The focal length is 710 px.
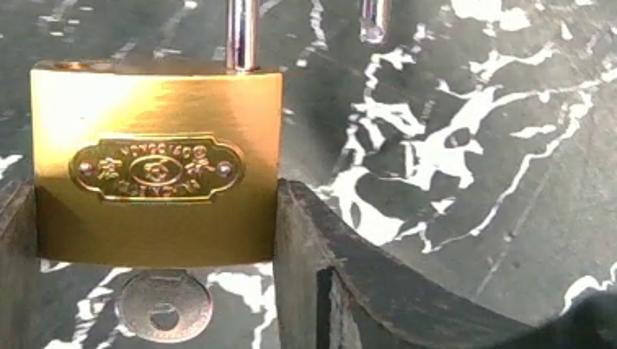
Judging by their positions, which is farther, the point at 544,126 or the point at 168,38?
the point at 168,38

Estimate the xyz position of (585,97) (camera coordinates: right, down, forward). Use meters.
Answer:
(0.084, -0.025, 0.232)

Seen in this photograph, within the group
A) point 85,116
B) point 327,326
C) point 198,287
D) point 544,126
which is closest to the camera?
point 327,326

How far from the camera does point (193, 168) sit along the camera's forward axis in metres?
0.13

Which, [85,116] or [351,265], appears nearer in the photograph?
[351,265]

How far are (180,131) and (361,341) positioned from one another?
0.227ft

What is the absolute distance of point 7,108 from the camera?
0.920 feet

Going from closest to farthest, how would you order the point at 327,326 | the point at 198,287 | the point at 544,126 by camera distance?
the point at 327,326
the point at 198,287
the point at 544,126

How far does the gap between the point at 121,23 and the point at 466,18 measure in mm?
126

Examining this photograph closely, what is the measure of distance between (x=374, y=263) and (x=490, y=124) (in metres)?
0.15

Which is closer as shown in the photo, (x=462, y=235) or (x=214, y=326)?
(x=462, y=235)

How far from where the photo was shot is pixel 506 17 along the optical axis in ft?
0.77

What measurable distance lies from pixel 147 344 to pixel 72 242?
15.2cm

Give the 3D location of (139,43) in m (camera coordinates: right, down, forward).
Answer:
(-0.065, -0.050, 0.263)

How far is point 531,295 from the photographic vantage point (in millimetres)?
243

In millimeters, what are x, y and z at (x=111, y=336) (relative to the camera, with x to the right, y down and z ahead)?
(-79, 65, 281)

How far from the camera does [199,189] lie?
13.5 cm

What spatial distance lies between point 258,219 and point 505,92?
0.412ft

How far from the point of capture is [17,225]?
0.370 ft

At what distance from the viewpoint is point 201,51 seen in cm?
25.8

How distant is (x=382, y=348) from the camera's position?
6.6cm

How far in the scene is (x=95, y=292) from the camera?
11.04 inches

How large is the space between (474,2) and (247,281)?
0.410ft
